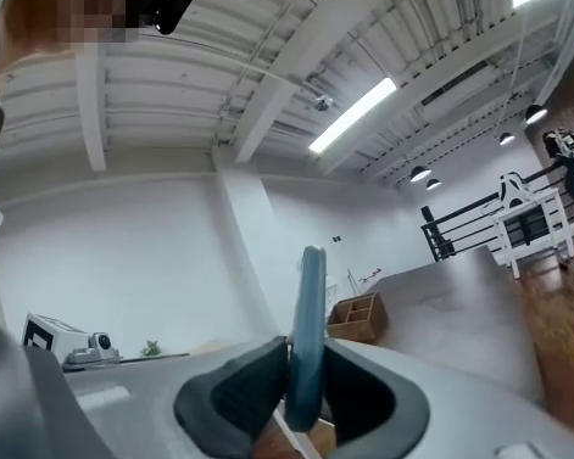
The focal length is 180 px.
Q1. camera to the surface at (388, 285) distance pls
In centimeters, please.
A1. Close to 107 cm.

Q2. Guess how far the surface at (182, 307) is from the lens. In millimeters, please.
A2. Maybe 1536 mm.

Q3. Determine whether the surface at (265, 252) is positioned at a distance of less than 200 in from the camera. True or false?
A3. true

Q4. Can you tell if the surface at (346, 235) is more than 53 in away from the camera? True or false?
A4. true

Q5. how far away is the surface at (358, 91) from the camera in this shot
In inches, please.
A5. The camera is 82 in from the surface at (358, 91).

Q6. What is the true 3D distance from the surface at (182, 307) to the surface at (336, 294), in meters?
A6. Around 1.75 m, point to point.

